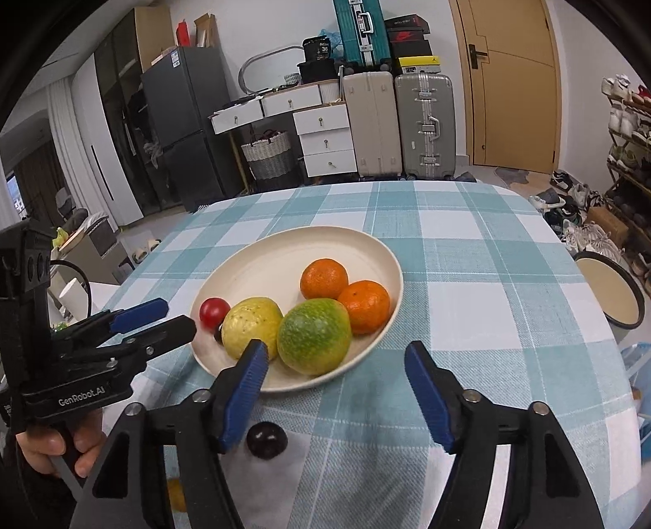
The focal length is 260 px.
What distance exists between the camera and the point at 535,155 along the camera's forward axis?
1448 mm

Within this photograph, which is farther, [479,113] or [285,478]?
[479,113]

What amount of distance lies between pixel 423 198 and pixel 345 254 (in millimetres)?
185

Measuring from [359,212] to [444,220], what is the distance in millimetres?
121

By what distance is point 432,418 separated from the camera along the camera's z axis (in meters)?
0.07

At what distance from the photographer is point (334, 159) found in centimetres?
158.1

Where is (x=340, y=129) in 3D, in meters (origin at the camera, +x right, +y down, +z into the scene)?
(0.087, -0.851, 1.436)

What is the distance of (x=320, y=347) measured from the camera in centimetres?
14.2

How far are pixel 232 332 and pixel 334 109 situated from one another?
156.6cm

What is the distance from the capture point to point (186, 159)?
174.3 centimetres

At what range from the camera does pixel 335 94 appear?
4.401ft

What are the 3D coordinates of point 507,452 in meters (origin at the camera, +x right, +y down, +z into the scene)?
(0.110, 0.112, 0.091)

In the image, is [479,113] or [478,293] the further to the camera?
[479,113]

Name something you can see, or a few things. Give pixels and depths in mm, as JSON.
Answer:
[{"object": "yellow fruit", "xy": [251, 326], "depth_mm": 160}, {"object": "red tomato", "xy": [214, 311], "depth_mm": 205}, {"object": "cream plate", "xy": [283, 253], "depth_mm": 291}, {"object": "green fruit", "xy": [314, 342], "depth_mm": 142}]

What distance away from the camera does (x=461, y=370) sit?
0.483 ft

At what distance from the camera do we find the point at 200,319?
0.708ft

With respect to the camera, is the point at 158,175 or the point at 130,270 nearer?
the point at 130,270

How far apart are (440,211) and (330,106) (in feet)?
4.49
